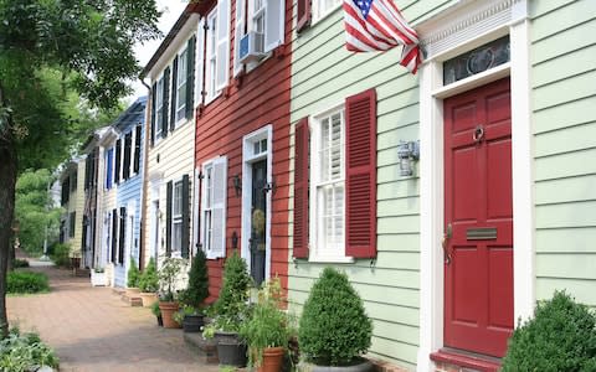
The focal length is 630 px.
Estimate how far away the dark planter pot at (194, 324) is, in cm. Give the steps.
Edge pixels: (182, 323), (204, 323)
Physical span ≈ 32.5 cm
Span in pixels = 204 − 182 = 22 px
Depth = focal length × physical span / span in pixels = 630 × 32.5 / 22 = 930.7 cm
